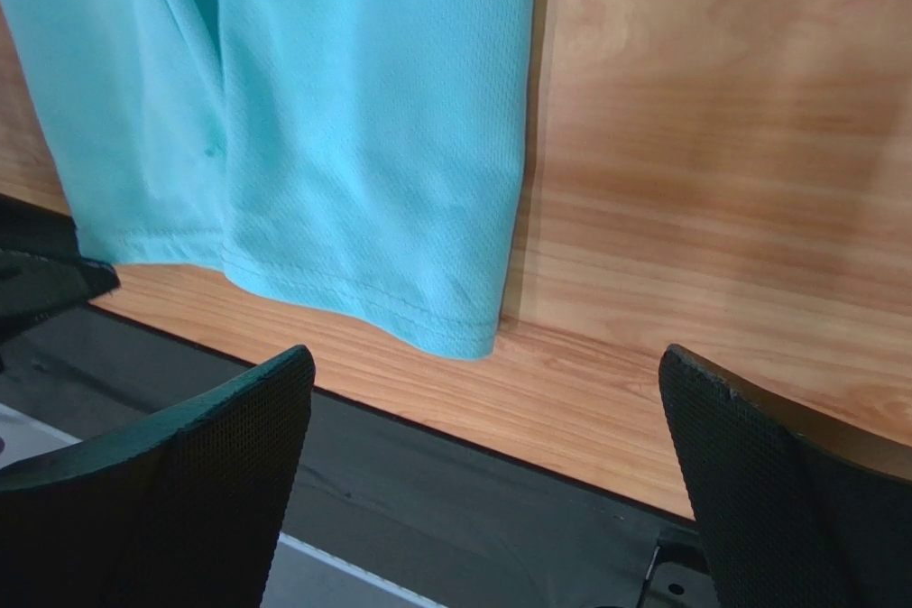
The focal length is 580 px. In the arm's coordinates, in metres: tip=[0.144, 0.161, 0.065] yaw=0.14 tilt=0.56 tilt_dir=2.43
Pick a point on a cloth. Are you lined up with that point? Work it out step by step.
Cloth: pixel (277, 96)
Going straight down, the gripper lands at: (554, 262)
Gap right in the picture ≈ -0.097 m
Gap up in the picture ≈ 0.050 m
Picture right, in the arm's axes = (cos(yaw), sin(yaw)) = (cos(0.14), sin(0.14)) = (0.990, 0.140)
Picture up, in the arm's axes = (-sin(yaw), cos(yaw)) = (-0.140, 0.990)
Move = gap right * picture right + gap up * picture up = -0.097 * (0.990, 0.140) + 0.050 * (-0.140, 0.990) = (-0.103, 0.036) m
Goal = tip + move = (0.144, 0.161) + (-0.103, 0.036) = (0.041, 0.197) m
Distance to move = sqrt((-0.103)^2 + 0.036^2) = 0.109 m
Lined up (within 0.02 m)? 0.109 >= 0.02, so no
